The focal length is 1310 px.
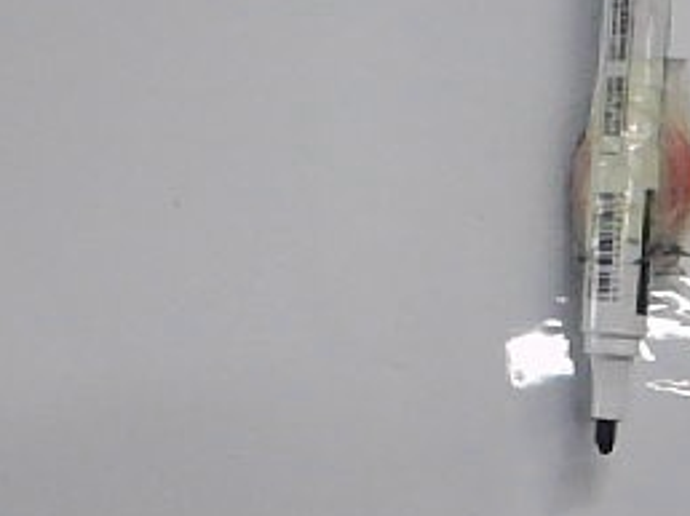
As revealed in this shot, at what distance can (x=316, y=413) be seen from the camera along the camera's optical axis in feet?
1.00

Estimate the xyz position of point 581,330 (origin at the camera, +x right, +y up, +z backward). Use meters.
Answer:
(0.055, -0.017, -0.304)

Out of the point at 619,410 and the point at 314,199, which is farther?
the point at 314,199

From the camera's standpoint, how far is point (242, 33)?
1.034ft

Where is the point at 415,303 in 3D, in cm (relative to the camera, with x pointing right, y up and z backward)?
(1.6, -1.1, -30.6)

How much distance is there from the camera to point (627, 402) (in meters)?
0.30

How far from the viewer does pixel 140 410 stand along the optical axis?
0.31 meters

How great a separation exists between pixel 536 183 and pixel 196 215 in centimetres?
7.9

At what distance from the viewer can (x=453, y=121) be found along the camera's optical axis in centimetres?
31.0

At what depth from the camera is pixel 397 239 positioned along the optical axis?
0.31 m

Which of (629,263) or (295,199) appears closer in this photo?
(629,263)

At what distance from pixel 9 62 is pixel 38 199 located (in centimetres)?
3.2

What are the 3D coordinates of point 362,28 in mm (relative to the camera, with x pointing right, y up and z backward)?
(4, 54, -314)

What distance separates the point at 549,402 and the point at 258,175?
8.6 cm

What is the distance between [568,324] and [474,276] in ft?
0.08

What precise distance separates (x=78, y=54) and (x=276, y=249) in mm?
64

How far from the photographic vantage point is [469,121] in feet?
1.02

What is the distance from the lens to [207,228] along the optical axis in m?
0.31

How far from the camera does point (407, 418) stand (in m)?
0.30

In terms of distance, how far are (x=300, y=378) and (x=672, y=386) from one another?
0.284 feet
